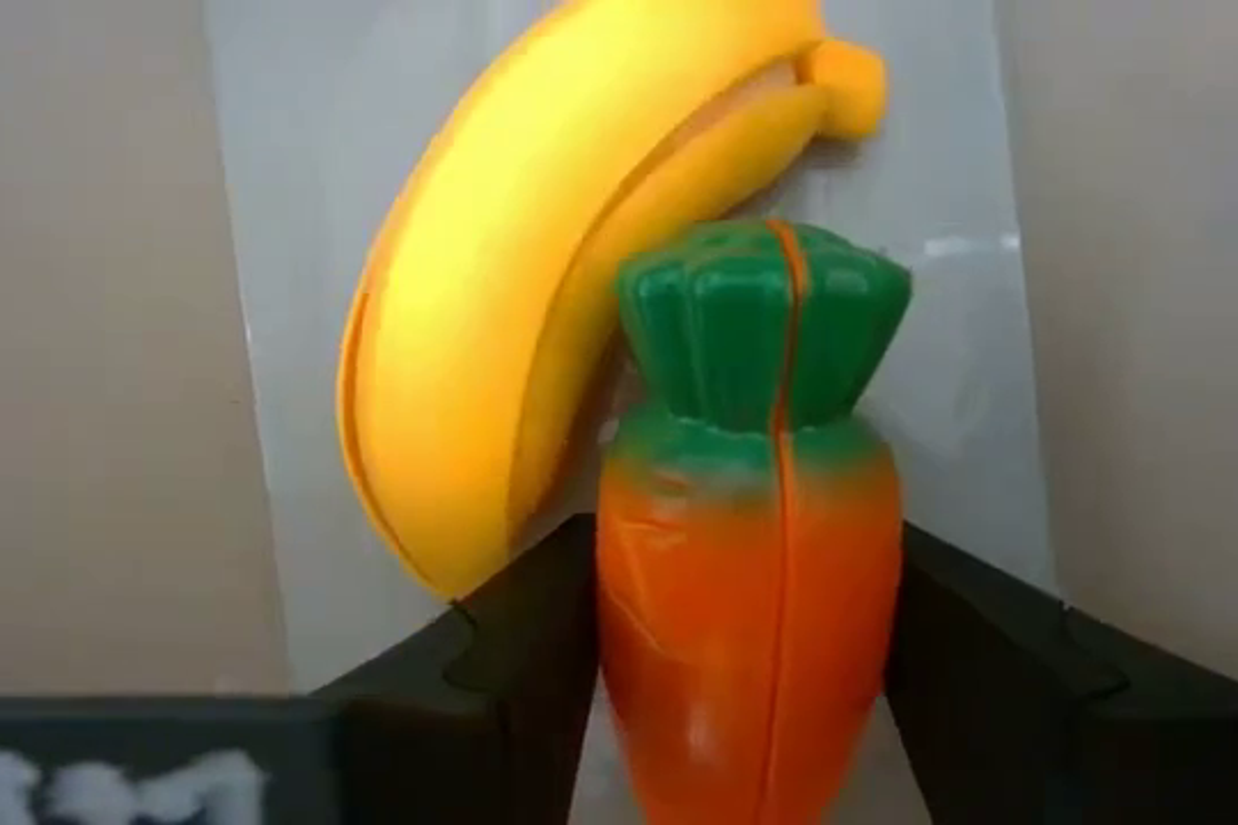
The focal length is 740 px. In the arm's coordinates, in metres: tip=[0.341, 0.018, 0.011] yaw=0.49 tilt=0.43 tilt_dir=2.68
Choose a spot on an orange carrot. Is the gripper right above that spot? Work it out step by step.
Orange carrot: at (750, 596)
Going straight down, the gripper lands at: (731, 543)
Gap right in the image ≈ 0.007 m
Gap up in the image ≈ 0.001 m
Image right, in the arm's axes = (cos(yaw), sin(yaw)) = (cos(0.49), sin(0.49)) = (0.882, 0.471)
Image up, in the arm's axes = (-sin(yaw), cos(yaw)) = (-0.471, 0.882)
Move = gap right × image right + gap up × image up = 0.007 × (0.882, 0.471) + 0.001 × (-0.471, 0.882) = (0.006, 0.004) m
Goal = tip + move = (0.341, 0.018) + (0.006, 0.004) = (0.347, 0.022) m
Length of the move = √(0.006² + 0.004²) = 0.007 m
Lined up (within 0.02 m)? 0.007 < 0.02, so yes
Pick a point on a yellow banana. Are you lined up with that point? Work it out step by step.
Yellow banana: at (519, 296)
Going straight down, the gripper lands at: (731, 543)
Gap right in the image ≈ -0.020 m
Gap up in the image ≈ 0.032 m
Image right, in the arm's axes = (cos(yaw), sin(yaw)) = (cos(0.49), sin(0.49)) = (0.882, 0.471)
Image up, in the arm's axes = (-sin(yaw), cos(yaw)) = (-0.471, 0.882)
Move = gap right × image right + gap up × image up = -0.020 × (0.882, 0.471) + 0.032 × (-0.471, 0.882) = (-0.033, 0.019) m
Goal = tip + move = (0.341, 0.018) + (-0.033, 0.019) = (0.308, 0.037) m
Length of the move = √((-0.033)² + 0.019²) = 0.038 m
Lined up (within 0.02 m)? 0.038 ≥ 0.02, so no
